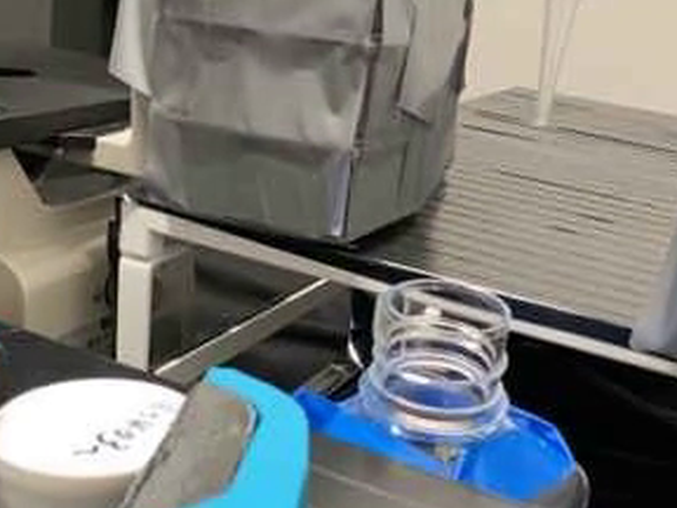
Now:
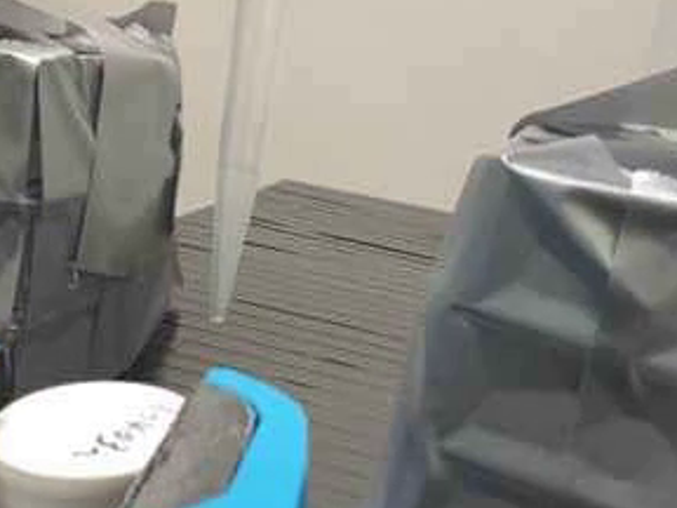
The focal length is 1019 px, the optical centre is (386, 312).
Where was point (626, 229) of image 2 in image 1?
out of view
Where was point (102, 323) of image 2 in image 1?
[408, 163]
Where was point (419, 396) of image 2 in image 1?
out of view
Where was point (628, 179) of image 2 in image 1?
out of view
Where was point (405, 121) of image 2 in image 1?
[638, 25]
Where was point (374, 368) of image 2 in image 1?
[628, 223]
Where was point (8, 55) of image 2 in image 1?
out of view
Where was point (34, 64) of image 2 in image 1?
out of view
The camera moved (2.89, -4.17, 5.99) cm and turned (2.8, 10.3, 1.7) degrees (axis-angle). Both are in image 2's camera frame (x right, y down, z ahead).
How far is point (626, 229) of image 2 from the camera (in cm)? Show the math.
Match in image 1: out of view, so can't triangulate
Depth by eye ~ 21.4 cm
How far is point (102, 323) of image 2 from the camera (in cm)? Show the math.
Match in image 1: (408, 163)
Lens distortion: small
Without the rotation = (408, 163) rotated by (-2.8, -10.3, -1.7) degrees = (220, 214)
Parallax in x = 220 - 102 = 118 px
Pixels from centre = 220 - 386 = -166 px
Depth = (focal length * move right - pixels from centre * move ahead) / parallax = (1019 * 2.89 - (-166) * 5.99) / 118 = (2944.91 - (-994.34)) / 118 = 3939.25 / 118 = 33.4 cm
